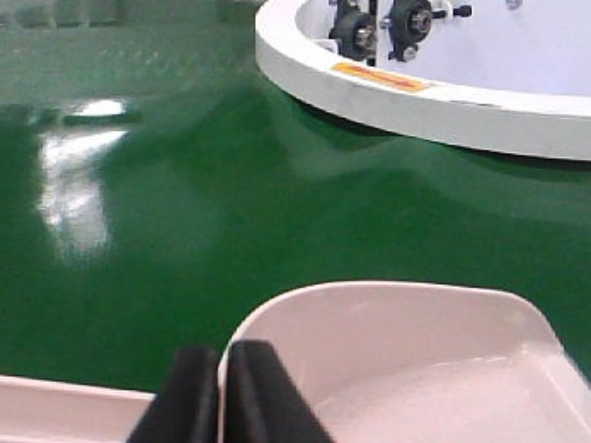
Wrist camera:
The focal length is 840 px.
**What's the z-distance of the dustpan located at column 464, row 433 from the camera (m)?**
about 0.339m

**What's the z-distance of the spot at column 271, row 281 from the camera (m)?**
about 0.450m

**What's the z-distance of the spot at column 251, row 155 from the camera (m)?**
about 0.601m

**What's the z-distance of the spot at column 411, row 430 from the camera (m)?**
about 0.340m

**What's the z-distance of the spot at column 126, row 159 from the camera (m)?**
about 0.597m

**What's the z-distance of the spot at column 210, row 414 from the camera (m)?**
about 0.096m

